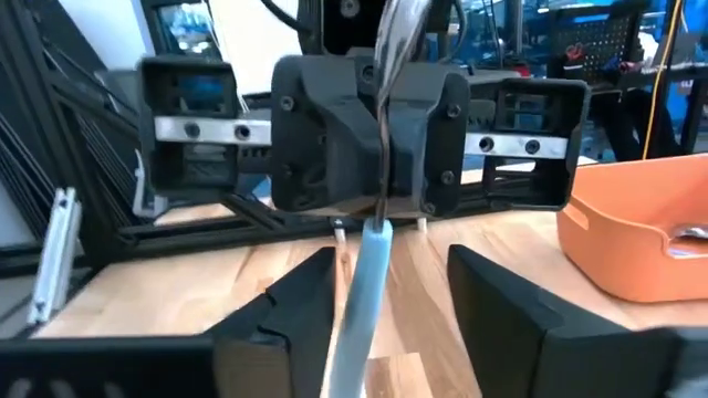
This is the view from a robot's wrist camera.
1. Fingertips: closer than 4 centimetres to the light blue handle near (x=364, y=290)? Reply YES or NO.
YES
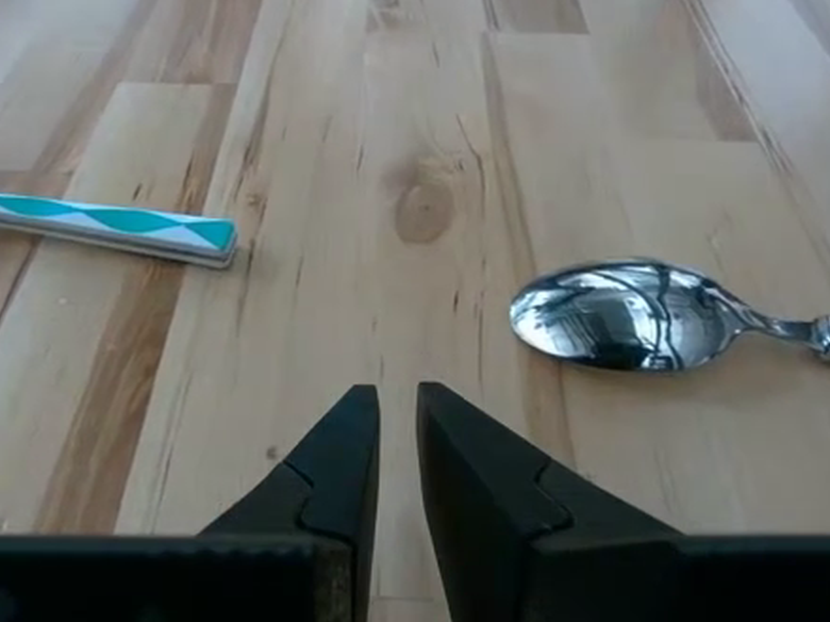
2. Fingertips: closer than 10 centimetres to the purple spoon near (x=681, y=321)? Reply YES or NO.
YES
